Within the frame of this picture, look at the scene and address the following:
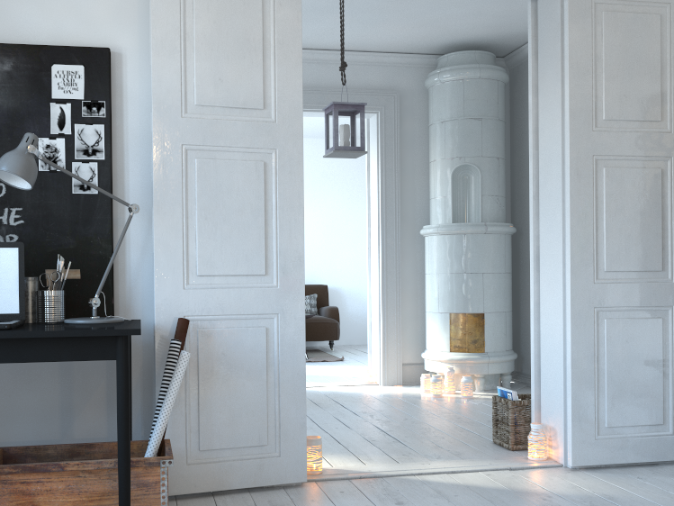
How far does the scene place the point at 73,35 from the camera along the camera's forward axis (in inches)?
133

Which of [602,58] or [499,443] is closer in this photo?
[602,58]

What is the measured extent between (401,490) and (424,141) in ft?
13.4

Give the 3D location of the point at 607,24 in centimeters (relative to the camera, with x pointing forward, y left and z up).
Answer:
(390, -128, 108)

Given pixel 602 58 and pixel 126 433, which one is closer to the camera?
pixel 126 433

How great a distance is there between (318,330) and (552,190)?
6031 mm

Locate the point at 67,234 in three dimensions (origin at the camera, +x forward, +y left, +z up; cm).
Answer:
(329, 113, 8)

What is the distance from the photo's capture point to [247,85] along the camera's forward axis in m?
3.45

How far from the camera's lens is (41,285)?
3.26 m

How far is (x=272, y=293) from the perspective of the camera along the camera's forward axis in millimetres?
3457

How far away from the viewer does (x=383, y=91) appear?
6847 mm

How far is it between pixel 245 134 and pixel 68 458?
152 centimetres

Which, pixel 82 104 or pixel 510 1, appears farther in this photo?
pixel 510 1

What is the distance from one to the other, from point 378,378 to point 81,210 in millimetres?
4003

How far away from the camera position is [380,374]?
268 inches

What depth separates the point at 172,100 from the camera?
3.32m

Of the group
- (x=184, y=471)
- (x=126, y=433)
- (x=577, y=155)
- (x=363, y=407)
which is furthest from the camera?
(x=363, y=407)

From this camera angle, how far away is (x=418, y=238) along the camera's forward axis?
6.94 m

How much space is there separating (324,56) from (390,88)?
64 centimetres

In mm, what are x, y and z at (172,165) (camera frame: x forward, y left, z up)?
(3306, 686, 365)

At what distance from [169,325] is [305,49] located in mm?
3919

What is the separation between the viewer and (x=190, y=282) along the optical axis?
10.9 feet

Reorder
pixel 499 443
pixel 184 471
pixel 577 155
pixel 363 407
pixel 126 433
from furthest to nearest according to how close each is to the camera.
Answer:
pixel 363 407
pixel 499 443
pixel 577 155
pixel 184 471
pixel 126 433
